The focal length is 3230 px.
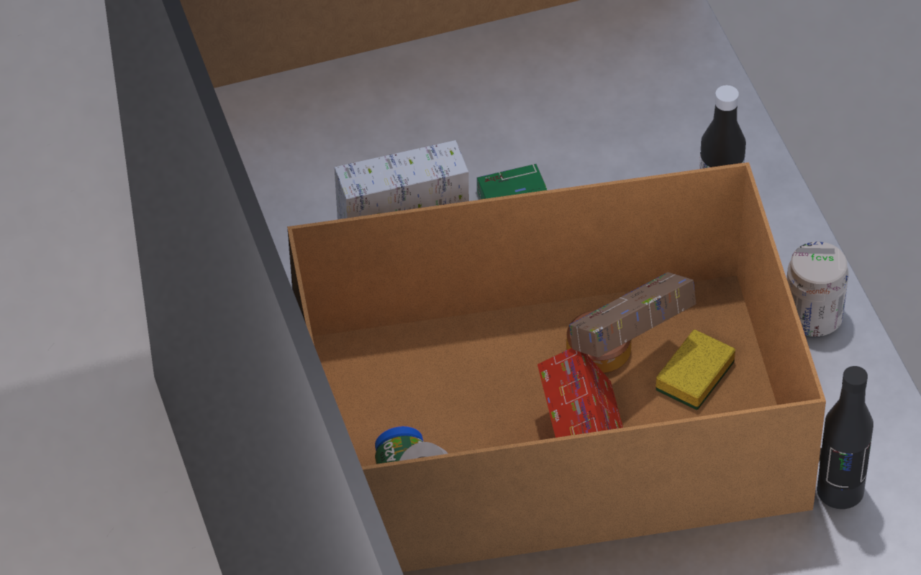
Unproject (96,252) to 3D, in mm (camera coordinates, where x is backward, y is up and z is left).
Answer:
(-5180, 56, 584)

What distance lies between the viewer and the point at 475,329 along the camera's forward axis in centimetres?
425.8

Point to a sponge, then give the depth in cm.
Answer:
(695, 369), 417.4 cm

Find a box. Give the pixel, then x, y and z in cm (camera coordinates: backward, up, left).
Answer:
(632, 315), at (-408.3, -3.5, -21.8)

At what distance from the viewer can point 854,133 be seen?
5.333 meters

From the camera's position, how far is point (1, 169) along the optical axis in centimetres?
529.9

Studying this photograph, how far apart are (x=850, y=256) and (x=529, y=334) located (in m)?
1.056

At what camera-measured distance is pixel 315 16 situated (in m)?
4.515

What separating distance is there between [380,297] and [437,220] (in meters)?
0.156

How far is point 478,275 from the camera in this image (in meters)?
4.219

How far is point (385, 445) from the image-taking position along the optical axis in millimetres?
4057

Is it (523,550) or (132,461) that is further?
(132,461)

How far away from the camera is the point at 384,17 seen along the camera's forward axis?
456.0cm

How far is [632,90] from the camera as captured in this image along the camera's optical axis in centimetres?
454.3

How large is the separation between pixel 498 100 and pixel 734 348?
1.860 feet

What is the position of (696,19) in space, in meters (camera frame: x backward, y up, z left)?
(-4.633, 0.385, -0.339)

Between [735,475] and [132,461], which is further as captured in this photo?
[132,461]

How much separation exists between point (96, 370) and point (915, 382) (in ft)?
4.165

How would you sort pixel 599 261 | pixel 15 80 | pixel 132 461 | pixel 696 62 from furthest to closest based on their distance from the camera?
1. pixel 15 80
2. pixel 132 461
3. pixel 696 62
4. pixel 599 261
